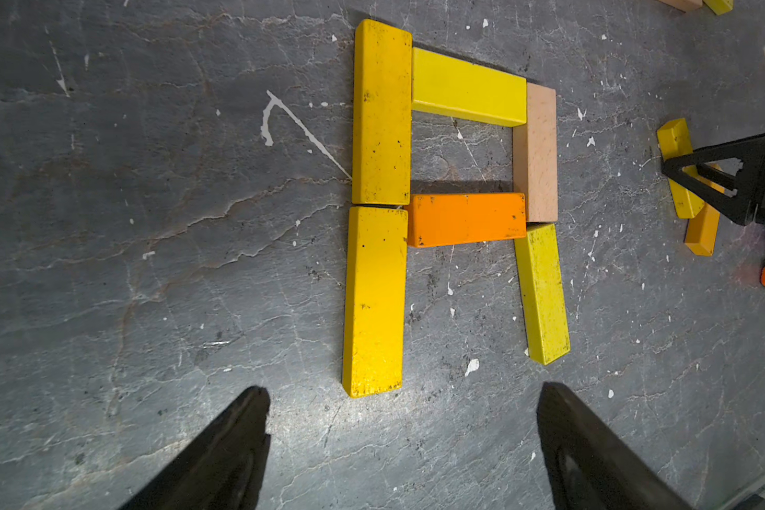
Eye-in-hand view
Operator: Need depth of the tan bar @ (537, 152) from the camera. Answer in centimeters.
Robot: about 24.0cm
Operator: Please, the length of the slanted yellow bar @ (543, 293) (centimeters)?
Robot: about 9.0cm
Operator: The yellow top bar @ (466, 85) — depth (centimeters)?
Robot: about 21.1cm
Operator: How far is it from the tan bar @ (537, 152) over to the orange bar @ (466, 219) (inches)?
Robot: about 2.9in
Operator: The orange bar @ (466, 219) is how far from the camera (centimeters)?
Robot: about 21.0cm
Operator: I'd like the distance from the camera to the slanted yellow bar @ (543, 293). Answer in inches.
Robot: about 9.4in
